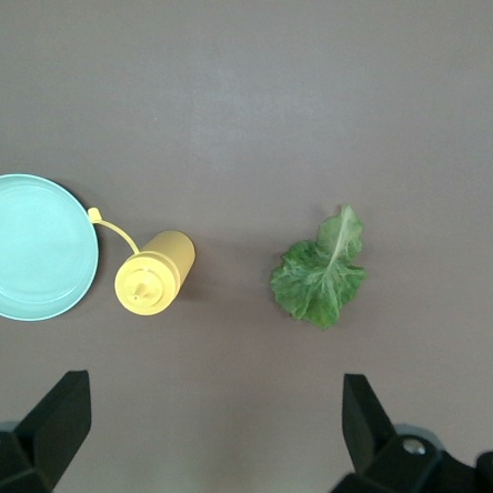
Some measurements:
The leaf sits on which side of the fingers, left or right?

right

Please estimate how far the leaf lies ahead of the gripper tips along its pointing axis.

41.2 cm

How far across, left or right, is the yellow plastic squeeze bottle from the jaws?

8.2 cm left

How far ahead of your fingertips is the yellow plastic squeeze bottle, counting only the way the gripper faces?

25.8 cm

